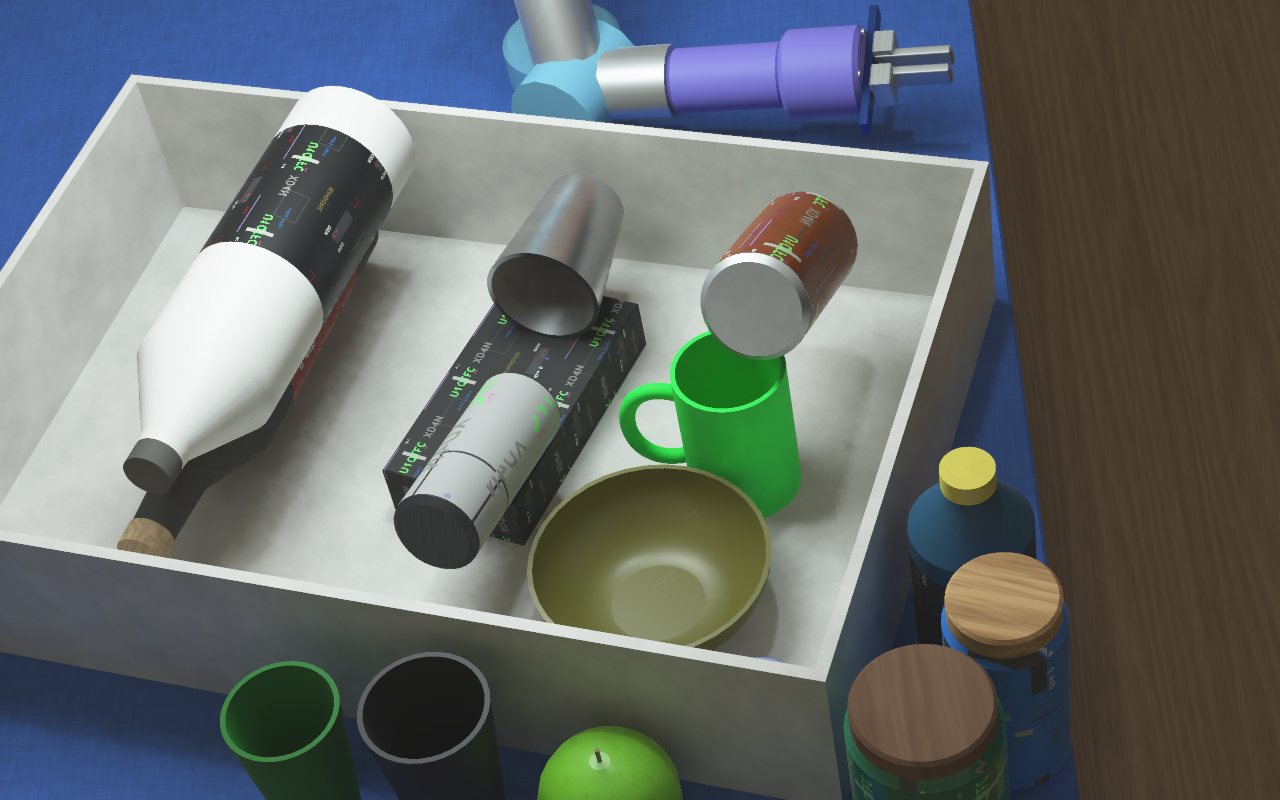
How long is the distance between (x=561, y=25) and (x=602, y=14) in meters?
0.137

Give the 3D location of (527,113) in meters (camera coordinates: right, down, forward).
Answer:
(-0.078, -0.198, 1.670)

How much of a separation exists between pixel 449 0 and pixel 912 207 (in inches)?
20.04

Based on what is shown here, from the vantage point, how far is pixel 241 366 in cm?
141.4

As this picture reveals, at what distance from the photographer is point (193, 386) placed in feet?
4.607

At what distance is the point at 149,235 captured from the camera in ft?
5.594

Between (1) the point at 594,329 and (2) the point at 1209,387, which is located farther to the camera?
(2) the point at 1209,387

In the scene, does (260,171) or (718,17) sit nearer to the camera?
(260,171)

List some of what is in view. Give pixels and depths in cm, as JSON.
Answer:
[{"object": "cup", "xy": [567, 239], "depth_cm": 150.6}, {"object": "bowl", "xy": [653, 557], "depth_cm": 145.6}]

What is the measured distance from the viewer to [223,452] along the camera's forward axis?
1509 millimetres

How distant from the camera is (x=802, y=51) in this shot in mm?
1606

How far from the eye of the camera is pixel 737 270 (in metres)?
1.378

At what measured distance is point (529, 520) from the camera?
1.480 metres

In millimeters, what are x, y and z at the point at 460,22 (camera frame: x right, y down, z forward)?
(-138, -290, 1851)

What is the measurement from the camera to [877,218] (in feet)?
5.053

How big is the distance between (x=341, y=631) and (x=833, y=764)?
284 millimetres

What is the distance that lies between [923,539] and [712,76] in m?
0.453

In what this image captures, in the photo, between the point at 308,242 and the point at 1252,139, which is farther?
the point at 1252,139
